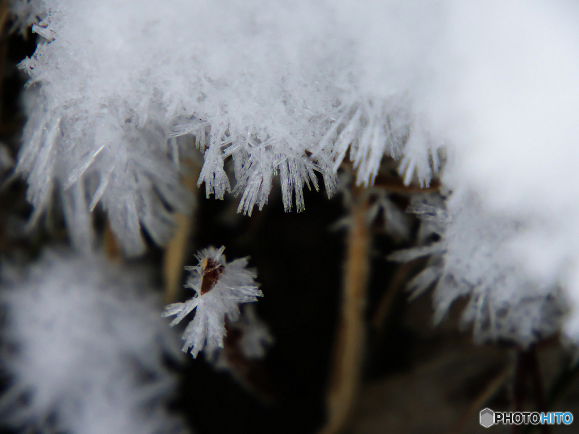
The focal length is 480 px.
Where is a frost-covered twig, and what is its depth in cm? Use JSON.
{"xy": [214, 298], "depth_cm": 3.9}
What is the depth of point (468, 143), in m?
0.038
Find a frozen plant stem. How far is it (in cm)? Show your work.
Position in the image: (180, 238)
Edge pixels: (167, 303), (194, 162)
Span in pixels = √((194 - 167)² + (303 - 162)²) = 144 px
True span ≈ 1.7 cm
Depth = focal length × true span / span in pixels = 480 × 1.7 / 144 = 5.7 cm
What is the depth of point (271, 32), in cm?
3.7
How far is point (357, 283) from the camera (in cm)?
5.6
